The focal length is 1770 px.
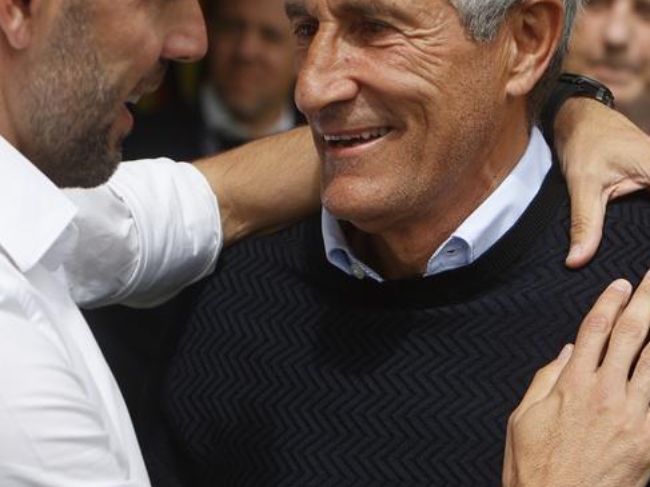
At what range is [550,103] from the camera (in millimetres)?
1965

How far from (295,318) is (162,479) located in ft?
0.79

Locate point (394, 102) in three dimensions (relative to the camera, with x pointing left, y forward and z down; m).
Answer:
(-0.07, 1.72, -0.14)

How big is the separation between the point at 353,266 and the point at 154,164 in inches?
9.7

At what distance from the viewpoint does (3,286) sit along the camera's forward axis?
129 centimetres

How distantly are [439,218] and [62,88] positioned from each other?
489mm

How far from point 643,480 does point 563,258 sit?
286mm

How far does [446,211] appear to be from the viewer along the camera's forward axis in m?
1.77

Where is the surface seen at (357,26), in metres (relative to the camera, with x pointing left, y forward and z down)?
(-0.03, 1.74, -0.21)

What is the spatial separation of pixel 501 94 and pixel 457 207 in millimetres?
121

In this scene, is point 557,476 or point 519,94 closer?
point 557,476

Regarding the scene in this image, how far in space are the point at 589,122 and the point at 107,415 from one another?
2.24ft

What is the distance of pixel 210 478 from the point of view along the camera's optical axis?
1.85 meters

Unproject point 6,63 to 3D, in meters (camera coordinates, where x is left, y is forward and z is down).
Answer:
(0.26, 1.41, -0.14)

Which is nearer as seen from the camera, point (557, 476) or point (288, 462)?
point (557, 476)

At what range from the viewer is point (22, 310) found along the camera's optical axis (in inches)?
51.5

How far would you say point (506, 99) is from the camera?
1.77 metres

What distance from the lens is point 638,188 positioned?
5.74 ft

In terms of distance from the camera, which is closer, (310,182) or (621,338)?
(621,338)

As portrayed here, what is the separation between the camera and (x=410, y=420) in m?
1.72

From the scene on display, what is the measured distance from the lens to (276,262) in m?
1.91
